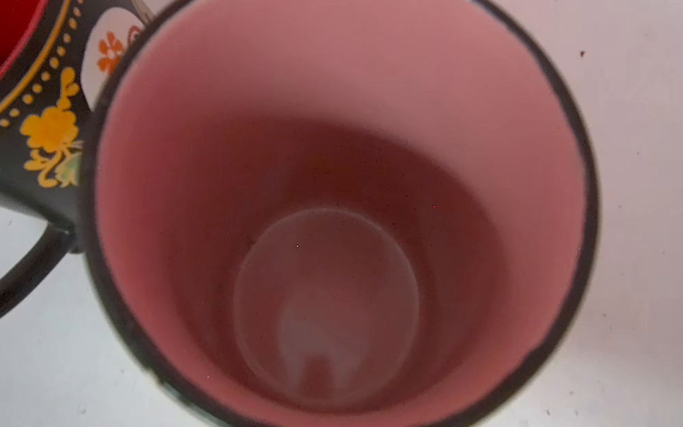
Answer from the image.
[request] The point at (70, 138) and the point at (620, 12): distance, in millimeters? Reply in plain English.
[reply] The segment joining the point at (70, 138) and the point at (620, 12) has a length of 243mm.
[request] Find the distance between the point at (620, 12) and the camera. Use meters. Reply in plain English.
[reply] The point at (620, 12) appears at a camera distance of 0.216m.
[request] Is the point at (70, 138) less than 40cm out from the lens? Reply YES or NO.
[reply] YES.
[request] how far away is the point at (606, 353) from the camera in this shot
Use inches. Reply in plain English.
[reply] Seen from the camera, the point at (606, 353) lies at a depth of 7.2in.
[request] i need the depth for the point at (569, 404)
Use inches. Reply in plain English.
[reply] In this image, the depth of the point at (569, 404) is roughly 7.1in.
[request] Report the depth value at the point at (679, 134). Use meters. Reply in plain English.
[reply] In this image, the depth of the point at (679, 134) is roughly 0.197m.
